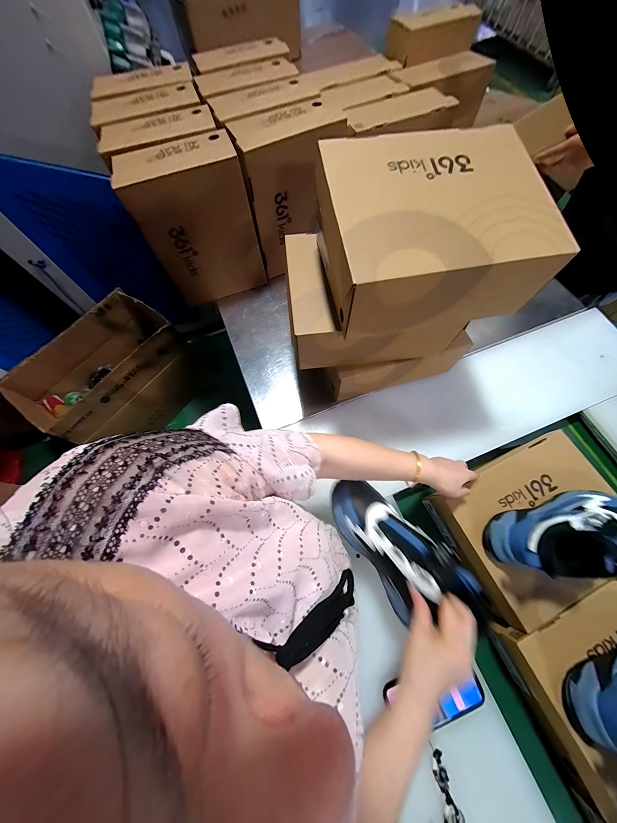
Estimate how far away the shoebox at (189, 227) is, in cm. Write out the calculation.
Endpoints: (169, 141), (211, 302)
True span ≈ 42.6 cm
Apparent span = √((211 - 169)² + (302 - 141)²) = 166 px
Focal length ≈ 260 px
Distance = focal length · true span / apparent span = 260 · 42.6 / 166 = 66.7 cm
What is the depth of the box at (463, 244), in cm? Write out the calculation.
Endpoints: (317, 240), (576, 240)
True span ≈ 41.6 cm
Apparent span = 576 - 317 = 259 px
Distance = focal length · true span / apparent span = 260 · 41.6 / 259 = 41.8 cm
